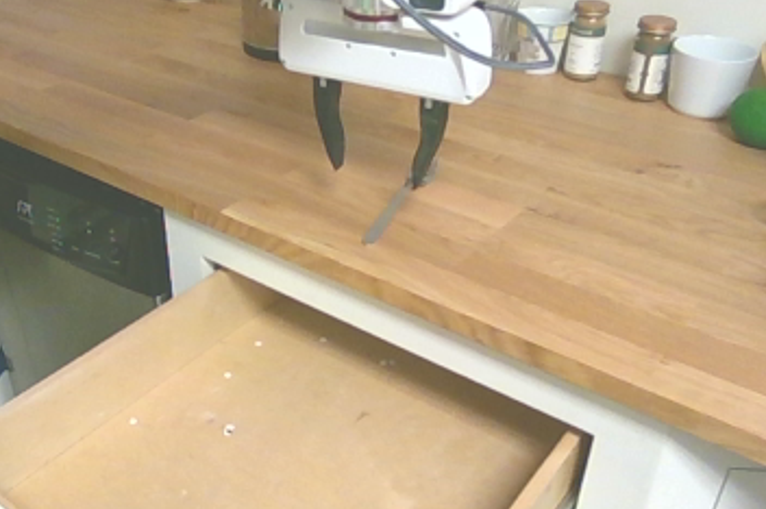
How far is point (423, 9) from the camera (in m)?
0.678
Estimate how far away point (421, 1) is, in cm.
67.5
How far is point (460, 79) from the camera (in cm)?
70.5
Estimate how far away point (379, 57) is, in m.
0.739
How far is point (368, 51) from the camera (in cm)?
74.2
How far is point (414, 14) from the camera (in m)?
0.690
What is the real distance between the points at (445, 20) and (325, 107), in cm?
16.3
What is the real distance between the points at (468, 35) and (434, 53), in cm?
3.9
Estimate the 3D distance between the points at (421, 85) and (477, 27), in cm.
7.0
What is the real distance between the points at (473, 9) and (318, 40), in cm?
14.3
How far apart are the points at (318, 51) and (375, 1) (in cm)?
9.5
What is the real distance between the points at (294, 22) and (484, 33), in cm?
17.5
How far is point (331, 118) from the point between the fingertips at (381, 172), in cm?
7.1
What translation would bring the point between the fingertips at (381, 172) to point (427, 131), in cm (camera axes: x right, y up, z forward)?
3.3, 3.1, -6.5
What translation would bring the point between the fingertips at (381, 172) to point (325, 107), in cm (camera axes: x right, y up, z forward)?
-5.5, 6.1, -1.4
